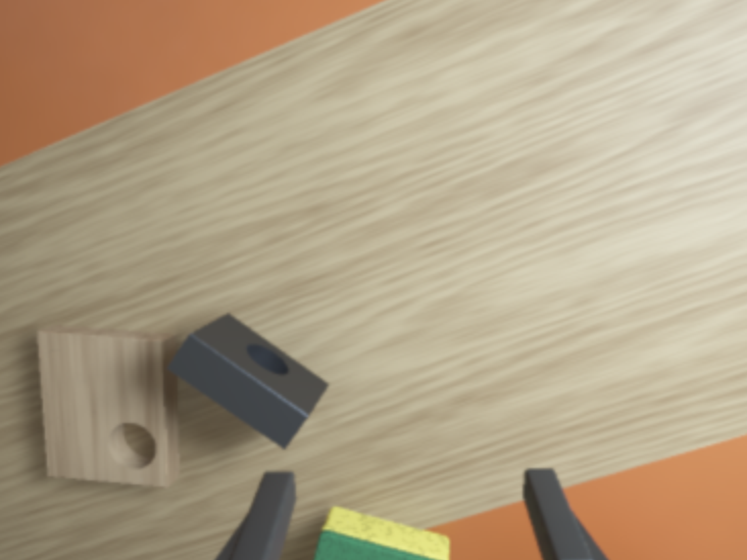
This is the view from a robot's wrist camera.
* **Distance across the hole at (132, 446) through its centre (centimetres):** 2.7
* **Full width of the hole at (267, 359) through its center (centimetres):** 2.4
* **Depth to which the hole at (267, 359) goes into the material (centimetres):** 0.9
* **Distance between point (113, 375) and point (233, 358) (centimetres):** 8.3
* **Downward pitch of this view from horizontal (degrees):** 79
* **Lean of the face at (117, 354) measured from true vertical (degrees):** 90
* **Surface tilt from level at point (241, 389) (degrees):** 0
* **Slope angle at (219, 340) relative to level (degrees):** 89
